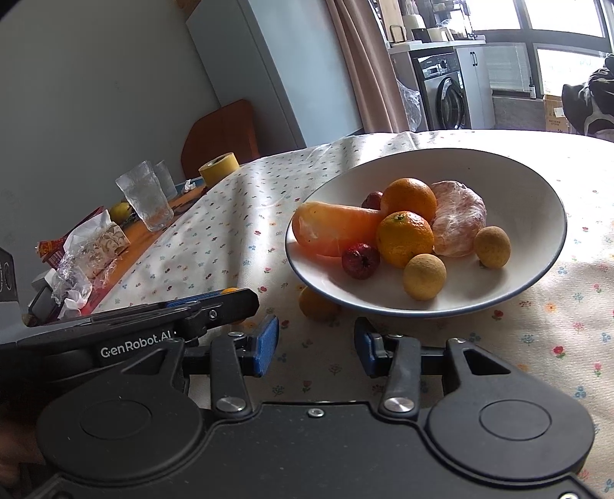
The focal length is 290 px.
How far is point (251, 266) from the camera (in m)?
0.244
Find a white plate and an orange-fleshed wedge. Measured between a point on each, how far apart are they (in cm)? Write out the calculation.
White plate: pixel (521, 201), depth ≈ 17.4 cm
Orange-fleshed wedge: pixel (325, 229), depth ≈ 18.8 cm
Difference across the image ≈ 15.2 cm
Depth difference = 18.8 - 17.4 = 1.4 cm
Straight-line distance = sqrt(difference across the image^2 + depth difference^2) = sqrt(15.2^2 + 1.4^2) = 15.3 cm
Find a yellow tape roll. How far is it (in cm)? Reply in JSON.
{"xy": [216, 170], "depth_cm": 51.4}
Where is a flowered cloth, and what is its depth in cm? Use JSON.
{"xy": [555, 329], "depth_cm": 11.3}
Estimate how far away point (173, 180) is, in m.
1.194
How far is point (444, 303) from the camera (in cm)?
15.1
